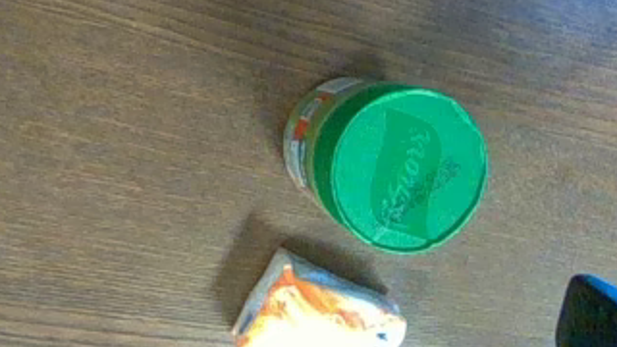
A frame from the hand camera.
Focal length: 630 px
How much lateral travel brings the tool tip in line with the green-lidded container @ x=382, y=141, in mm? It comes to 50 millimetres to the right.
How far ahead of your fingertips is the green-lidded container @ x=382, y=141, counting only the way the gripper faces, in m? About 0.138 metres along the axis.
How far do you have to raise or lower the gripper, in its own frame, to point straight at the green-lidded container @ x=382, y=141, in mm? The gripper should go 51 millimetres down.
